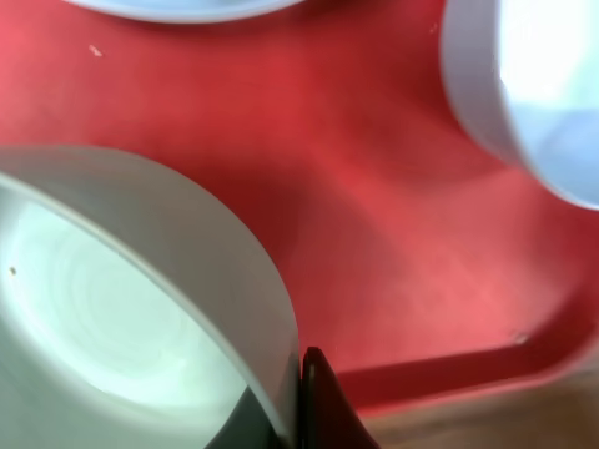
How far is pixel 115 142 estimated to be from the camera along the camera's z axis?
0.143 metres

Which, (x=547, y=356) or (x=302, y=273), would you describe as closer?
(x=302, y=273)

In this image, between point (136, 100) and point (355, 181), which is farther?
point (355, 181)

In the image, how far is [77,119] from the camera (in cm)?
13.8

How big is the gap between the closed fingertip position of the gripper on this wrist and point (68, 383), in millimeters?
85

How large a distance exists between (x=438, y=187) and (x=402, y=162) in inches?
0.87

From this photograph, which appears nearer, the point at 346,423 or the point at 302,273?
the point at 346,423

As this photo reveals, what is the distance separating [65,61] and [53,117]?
0.75 inches

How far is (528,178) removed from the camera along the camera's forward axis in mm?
192

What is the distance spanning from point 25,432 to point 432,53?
19.4cm

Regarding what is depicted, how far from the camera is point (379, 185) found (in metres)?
0.174

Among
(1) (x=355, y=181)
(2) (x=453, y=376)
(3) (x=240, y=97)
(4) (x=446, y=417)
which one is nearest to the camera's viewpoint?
(3) (x=240, y=97)

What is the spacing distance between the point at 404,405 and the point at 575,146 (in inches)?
5.41

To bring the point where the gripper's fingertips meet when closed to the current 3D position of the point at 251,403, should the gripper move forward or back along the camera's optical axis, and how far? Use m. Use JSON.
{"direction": "back", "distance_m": 0.029}

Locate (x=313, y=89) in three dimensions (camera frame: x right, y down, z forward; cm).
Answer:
(0.5, -5.2, 15.6)

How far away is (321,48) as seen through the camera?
0.498 feet

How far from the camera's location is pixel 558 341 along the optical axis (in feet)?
0.699

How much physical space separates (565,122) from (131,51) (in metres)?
0.179

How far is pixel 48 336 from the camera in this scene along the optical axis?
13.0 centimetres

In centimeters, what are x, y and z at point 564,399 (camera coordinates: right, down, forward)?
(16.4, 10.8, 24.7)

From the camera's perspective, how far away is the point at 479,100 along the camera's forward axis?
0.437 ft

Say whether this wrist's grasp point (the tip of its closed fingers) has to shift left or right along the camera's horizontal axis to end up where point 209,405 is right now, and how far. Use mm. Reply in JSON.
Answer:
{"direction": "left", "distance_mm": 29}

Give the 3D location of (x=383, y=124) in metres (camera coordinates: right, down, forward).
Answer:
(0.035, -0.041, 0.166)

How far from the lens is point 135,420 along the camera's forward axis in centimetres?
13.3

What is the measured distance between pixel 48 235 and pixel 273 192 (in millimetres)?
79

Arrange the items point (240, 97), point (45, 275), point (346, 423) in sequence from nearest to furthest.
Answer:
point (346, 423), point (45, 275), point (240, 97)

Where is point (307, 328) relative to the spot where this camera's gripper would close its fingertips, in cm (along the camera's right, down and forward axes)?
(0.5, 1.3, 8.8)
